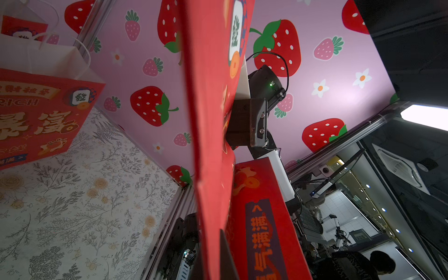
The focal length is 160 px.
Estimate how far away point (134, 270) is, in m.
0.430
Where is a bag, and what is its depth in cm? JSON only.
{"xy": [52, 88], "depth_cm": 29.9}
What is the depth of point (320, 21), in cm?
51.5
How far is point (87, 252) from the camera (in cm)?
38.3
